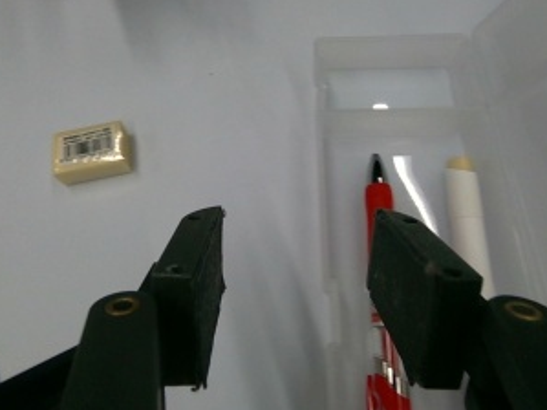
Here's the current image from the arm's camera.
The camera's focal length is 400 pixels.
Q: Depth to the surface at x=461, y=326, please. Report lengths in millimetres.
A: 72
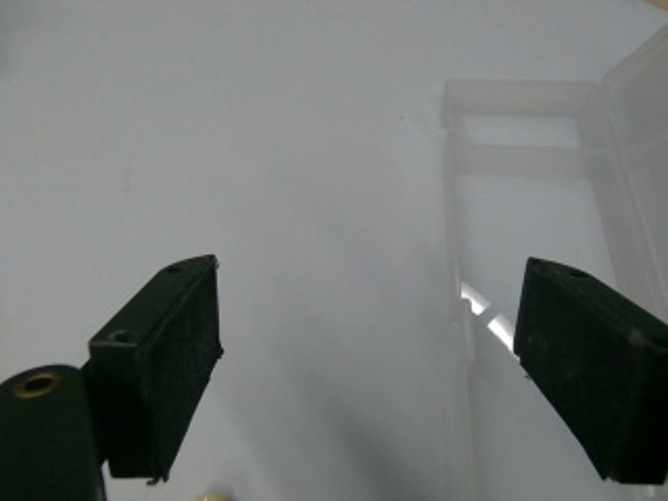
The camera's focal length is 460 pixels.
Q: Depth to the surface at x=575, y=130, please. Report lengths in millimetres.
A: 229
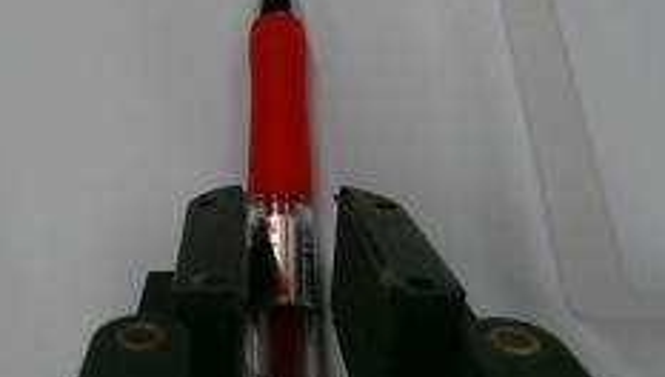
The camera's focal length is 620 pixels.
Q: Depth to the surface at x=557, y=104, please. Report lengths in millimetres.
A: 133
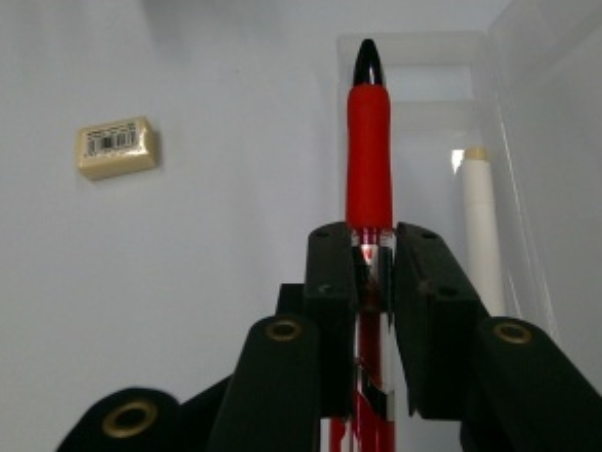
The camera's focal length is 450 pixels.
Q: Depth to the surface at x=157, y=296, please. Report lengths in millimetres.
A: 190
